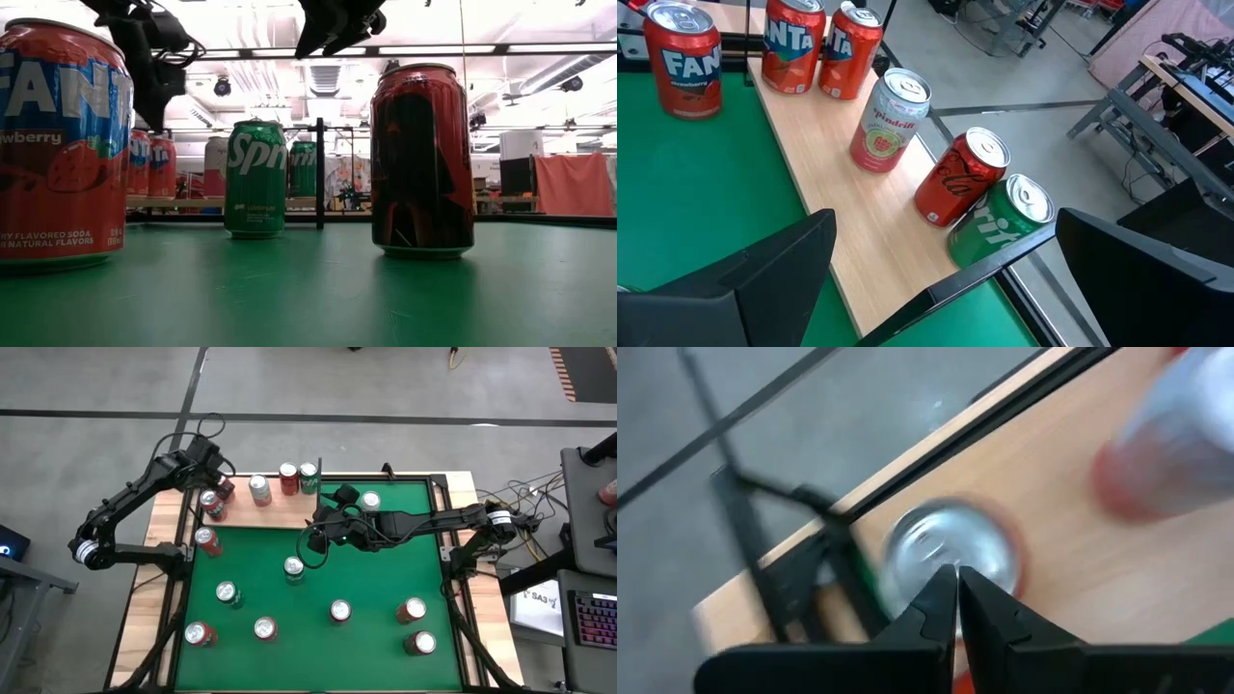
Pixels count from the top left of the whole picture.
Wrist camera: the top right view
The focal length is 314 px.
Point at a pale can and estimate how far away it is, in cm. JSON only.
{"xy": [887, 121], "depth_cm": 33.2}
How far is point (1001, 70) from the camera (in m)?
2.954
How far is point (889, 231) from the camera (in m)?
0.357
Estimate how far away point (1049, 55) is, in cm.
383.8
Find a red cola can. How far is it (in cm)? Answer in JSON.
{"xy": [961, 178], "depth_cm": 32.6}
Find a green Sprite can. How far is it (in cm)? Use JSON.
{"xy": [998, 227], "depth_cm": 30.2}
